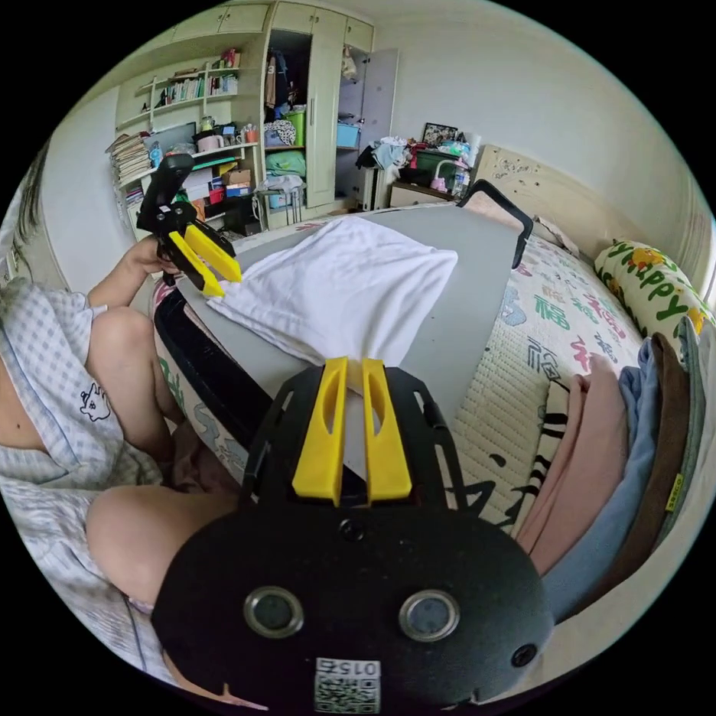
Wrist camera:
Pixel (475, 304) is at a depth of 333 mm.
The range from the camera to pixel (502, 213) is 1179 mm.
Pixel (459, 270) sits 413 mm from the camera.
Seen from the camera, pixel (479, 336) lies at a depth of 280 mm.
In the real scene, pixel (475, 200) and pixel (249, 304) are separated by 1786 mm, point to point.
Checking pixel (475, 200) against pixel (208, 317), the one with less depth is pixel (208, 317).
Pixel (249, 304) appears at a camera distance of 260 mm.
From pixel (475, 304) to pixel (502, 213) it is 1566 mm.
